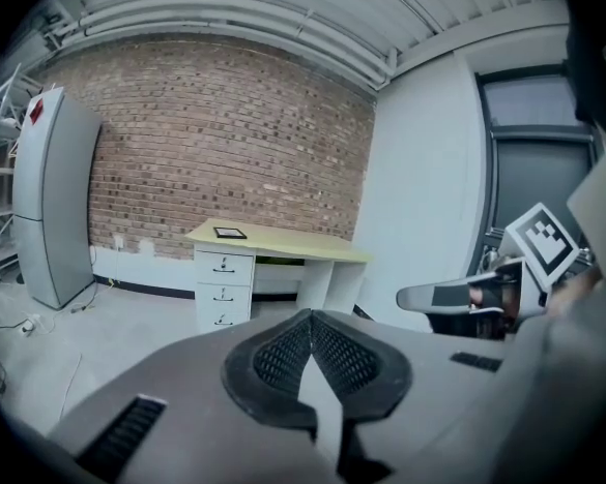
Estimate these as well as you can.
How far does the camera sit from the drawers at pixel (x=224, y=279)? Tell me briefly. That's 31.7 inches.
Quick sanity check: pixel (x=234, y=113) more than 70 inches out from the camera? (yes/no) no
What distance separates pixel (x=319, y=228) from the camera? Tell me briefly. The camera is 61.6 inches from pixel (x=319, y=228).
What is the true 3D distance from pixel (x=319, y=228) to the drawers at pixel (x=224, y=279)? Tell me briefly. Somewhere around 40.4 inches.
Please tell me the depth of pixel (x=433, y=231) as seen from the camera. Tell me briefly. Its depth is about 37.7 inches.
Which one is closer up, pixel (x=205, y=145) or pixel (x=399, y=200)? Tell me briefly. Pixel (x=205, y=145).
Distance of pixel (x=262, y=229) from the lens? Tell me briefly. About 47.3 inches from the camera.
